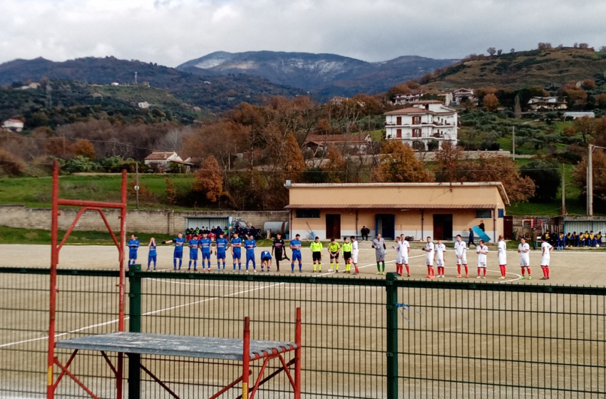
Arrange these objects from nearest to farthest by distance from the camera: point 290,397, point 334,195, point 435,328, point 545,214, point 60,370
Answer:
point 290,397 → point 60,370 → point 435,328 → point 334,195 → point 545,214

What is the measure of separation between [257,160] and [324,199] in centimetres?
2934

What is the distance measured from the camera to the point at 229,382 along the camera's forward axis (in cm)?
913

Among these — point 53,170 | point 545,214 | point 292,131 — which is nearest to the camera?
point 53,170

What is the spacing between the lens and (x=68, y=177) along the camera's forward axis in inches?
2776

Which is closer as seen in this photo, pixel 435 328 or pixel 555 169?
pixel 435 328

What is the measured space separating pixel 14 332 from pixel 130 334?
6289 mm

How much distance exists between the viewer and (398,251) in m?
24.9

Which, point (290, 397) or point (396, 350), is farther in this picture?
point (290, 397)

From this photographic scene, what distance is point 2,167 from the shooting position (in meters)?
72.3

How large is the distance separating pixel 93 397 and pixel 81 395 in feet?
7.10

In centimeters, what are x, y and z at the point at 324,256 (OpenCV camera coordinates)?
(111, 299, 3431)

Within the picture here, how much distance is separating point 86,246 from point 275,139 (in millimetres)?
32560

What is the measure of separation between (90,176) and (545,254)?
58314 millimetres

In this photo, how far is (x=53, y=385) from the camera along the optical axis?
6617 millimetres

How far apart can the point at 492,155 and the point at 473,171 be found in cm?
990

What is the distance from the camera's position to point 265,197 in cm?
6347

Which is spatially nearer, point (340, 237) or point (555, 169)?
point (340, 237)

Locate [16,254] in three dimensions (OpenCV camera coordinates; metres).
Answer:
(-15.43, 2.93, 34.94)

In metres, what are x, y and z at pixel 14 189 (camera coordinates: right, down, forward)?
(-27.37, -0.91, 61.66)

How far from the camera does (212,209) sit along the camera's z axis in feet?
206

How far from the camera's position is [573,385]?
29.6ft

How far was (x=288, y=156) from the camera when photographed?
2665 inches
